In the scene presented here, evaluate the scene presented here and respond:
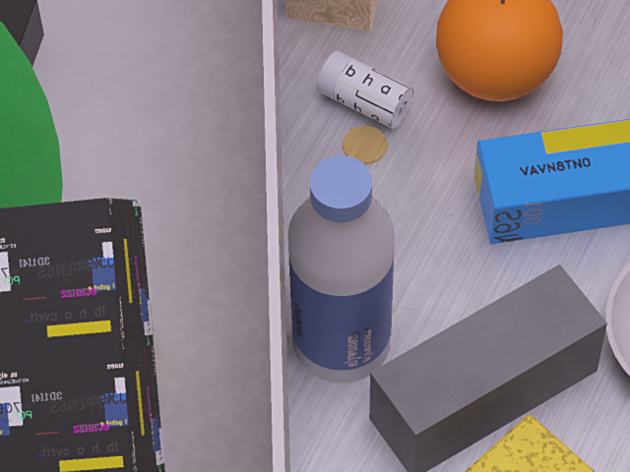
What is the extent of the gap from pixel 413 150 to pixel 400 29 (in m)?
0.086

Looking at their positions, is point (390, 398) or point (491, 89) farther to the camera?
point (491, 89)

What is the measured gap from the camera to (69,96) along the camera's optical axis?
127.1 centimetres

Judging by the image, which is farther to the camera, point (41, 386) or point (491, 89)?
point (491, 89)

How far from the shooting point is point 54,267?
859mm

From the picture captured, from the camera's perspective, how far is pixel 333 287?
1088mm

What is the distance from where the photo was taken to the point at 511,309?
1.137 metres

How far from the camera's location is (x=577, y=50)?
1287mm

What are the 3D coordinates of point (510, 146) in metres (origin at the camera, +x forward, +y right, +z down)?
(1.207, 0.107, -0.049)

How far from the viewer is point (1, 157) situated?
3.514ft

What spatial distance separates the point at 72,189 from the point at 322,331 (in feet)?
0.631

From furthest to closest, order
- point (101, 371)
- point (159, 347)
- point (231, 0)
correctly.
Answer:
point (231, 0), point (159, 347), point (101, 371)

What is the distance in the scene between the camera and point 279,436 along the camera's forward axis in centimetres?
91.7

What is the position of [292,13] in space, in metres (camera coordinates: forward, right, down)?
(1.296, -0.013, -0.131)

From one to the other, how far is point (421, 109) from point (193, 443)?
0.248m

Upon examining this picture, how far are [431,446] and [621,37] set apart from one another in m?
0.304

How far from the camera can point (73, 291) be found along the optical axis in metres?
0.858
